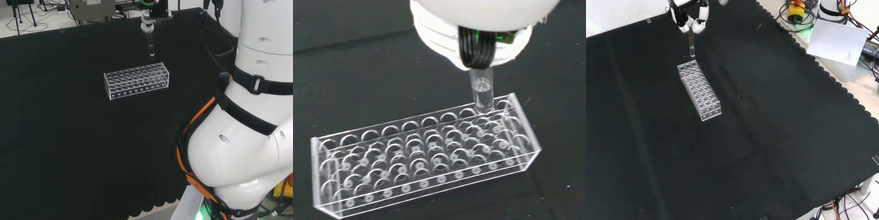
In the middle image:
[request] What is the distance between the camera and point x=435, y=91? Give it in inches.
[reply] 17.6 in, roughly.
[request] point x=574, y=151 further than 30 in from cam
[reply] nope
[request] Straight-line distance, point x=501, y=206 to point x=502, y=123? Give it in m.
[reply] Around 0.117 m.
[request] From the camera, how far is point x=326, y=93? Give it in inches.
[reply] It's 17.4 in away.
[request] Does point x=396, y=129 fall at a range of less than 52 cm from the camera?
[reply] yep
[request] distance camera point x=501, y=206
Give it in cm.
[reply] Approximately 35.9 cm.
